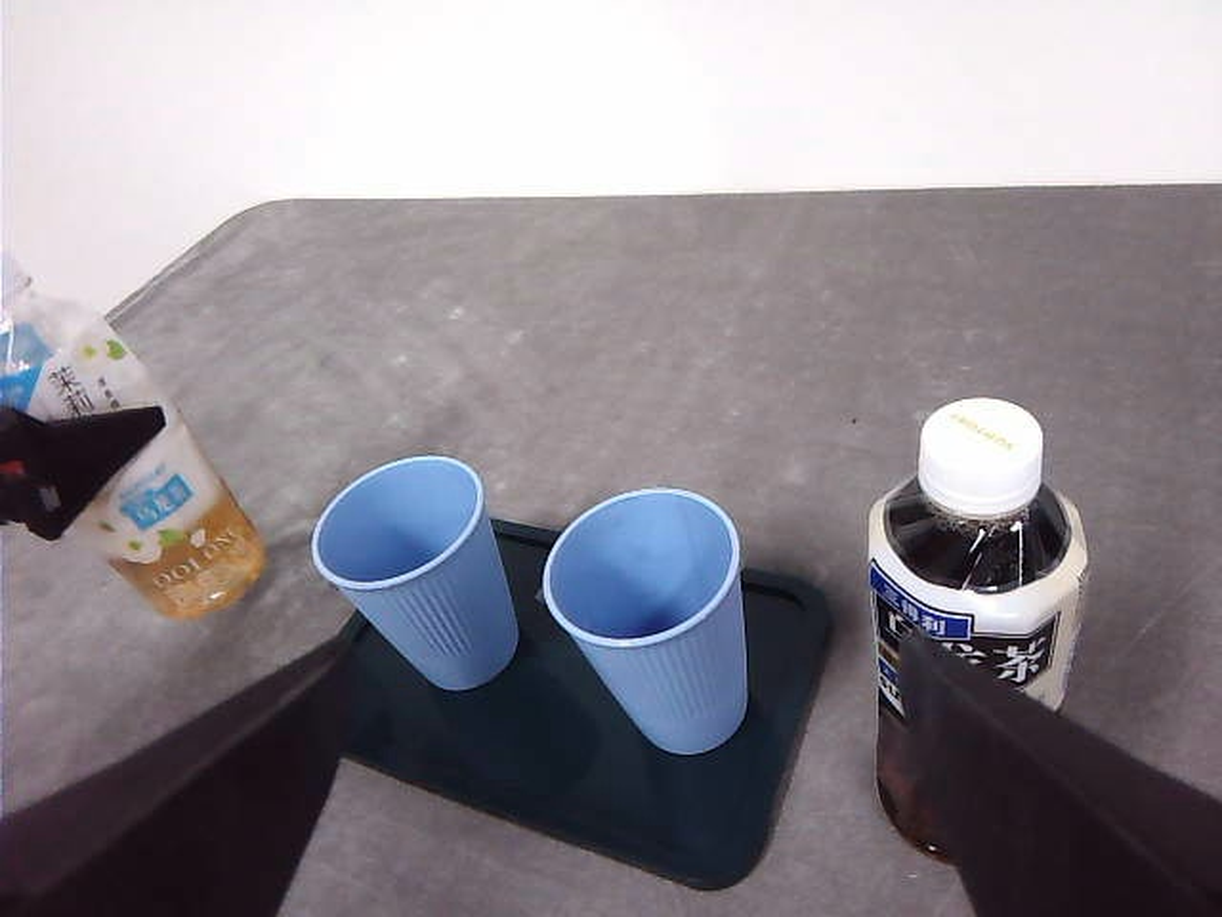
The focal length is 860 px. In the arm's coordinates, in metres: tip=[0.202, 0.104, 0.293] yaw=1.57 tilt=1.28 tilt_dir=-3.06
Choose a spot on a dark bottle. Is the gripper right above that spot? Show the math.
Dark bottle: pixel (974, 612)
Going straight down, the gripper lands: below the picture
Gap right in the picture: about 0.069 m
Gap up in the picture: about 0.081 m
Picture right, in the arm's axes = (cos(yaw), sin(yaw)) = (cos(1.57), sin(1.57)) = (0.001, 1.000)
Picture up, in the arm's axes = (-sin(yaw), cos(yaw)) = (-1.000, 0.001)
Move = gap right * picture right + gap up * picture up = 0.069 * (0.001, 1.000) + 0.081 * (-1.000, 0.001) = (-0.081, 0.069) m
Goal = tip + move = (0.202, 0.104) + (-0.081, 0.069) = (0.121, 0.173) m
Distance to move = sqrt((-0.081)^2 + 0.069^2) = 0.106 m
Lined up (within 0.02 m)? 0.106 >= 0.02, so no
